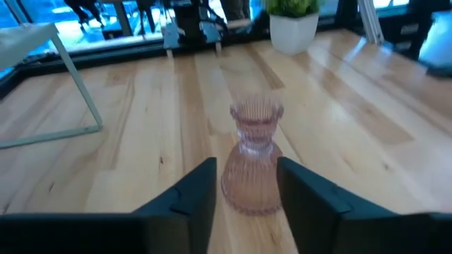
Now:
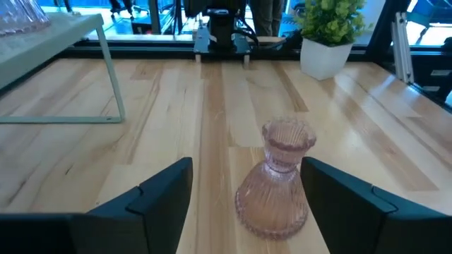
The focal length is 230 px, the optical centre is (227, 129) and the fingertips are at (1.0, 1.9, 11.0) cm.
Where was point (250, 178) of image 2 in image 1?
[230, 162]
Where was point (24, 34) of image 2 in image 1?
out of view
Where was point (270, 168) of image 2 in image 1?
[247, 148]
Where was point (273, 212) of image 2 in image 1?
[257, 189]
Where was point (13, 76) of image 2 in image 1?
out of view
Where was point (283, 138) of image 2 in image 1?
[252, 115]
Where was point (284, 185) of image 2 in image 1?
[264, 160]
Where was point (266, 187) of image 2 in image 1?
[246, 166]
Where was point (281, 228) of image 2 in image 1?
[268, 203]
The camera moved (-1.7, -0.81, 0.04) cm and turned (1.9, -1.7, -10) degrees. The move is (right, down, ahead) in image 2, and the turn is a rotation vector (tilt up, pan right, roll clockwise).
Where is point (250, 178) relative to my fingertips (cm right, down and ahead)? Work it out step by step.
Match in image 1: (230, 162)
Lens distortion: small
Without the rotation = (230, 162) rotated by (-1.9, 1.7, 10) degrees = (230, 170)
Parallax in x = 230 - 250 = -20 px
Pixels from centre = 230 - 227 = 3 px
Depth = (focal length × move right - pixels from centre × move ahead) / parallax = (230 × (-1.7) - 3 × 0.04) / (-20) = (-391 - 0.12) / (-20) = -391.12 / (-20) = 19.6 cm
Right of the camera = (x - centre x) × depth / focal length = (250 - 227) × 19.6 / 230 = 2.0 cm
Down from the camera = (y - centre y) × depth / focal length = (178 - 129) × 19.6 / 230 = 4.2 cm
Offset = (right, down, depth) - fingertips = (2.0, 4.2, 19.6) - (1.0, 1.9, 11.0) = (1.0, 2.3, 8.6) cm
If I closed now, would that point be between the fingertips? no
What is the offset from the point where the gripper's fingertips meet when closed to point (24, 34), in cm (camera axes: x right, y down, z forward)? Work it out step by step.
Match in image 1: out of view, so can't triangulate
Depth by eye ≈ 18.4 cm
Right of the camera ≈ -16.5 cm
Down from the camera ≈ -7.8 cm
Offset = (right, down, depth) - fingertips = (-16.5, -7.8, 18.4) - (1.0, 1.9, 11.0) = (-17.5, -9.7, 7.4) cm
If I closed now, would that point be between the fingertips? no
